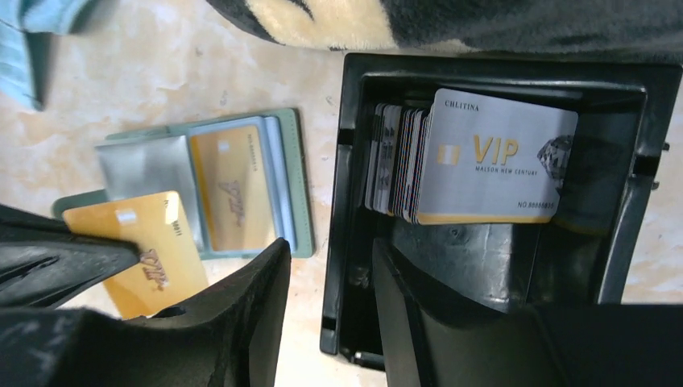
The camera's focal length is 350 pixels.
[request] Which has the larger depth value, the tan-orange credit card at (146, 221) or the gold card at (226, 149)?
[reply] gold card
